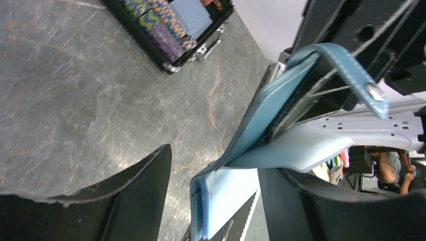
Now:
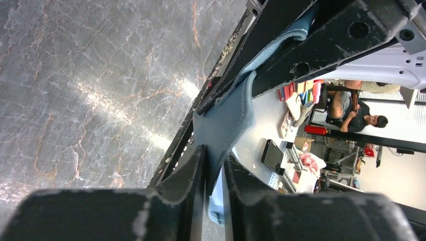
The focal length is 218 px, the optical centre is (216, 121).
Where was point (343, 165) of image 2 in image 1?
out of view
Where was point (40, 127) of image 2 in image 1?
hidden
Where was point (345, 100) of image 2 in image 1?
[394, 161]
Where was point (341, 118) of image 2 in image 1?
[397, 182]
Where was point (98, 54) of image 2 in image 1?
[139, 143]
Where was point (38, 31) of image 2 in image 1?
[104, 132]
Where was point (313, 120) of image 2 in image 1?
[363, 188]
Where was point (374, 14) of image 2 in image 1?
moved
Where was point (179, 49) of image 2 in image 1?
[199, 132]
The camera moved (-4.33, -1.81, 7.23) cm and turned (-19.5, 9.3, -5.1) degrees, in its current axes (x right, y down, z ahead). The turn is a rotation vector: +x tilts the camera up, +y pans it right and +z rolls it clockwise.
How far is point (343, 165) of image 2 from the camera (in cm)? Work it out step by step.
Same point in image 1: out of view, so can't triangulate
Estimated depth ≈ 441.9 cm
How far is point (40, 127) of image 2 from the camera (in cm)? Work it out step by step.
Same point in image 1: hidden, so can't triangulate
Estimated depth ≈ 22.7 cm
